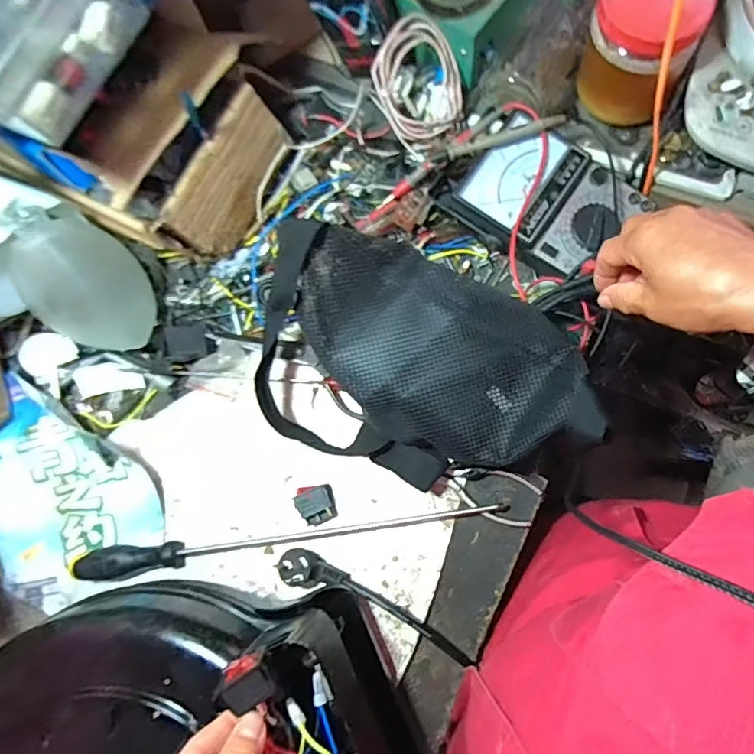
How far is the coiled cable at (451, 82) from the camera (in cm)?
49.1
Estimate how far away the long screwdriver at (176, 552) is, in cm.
46.0
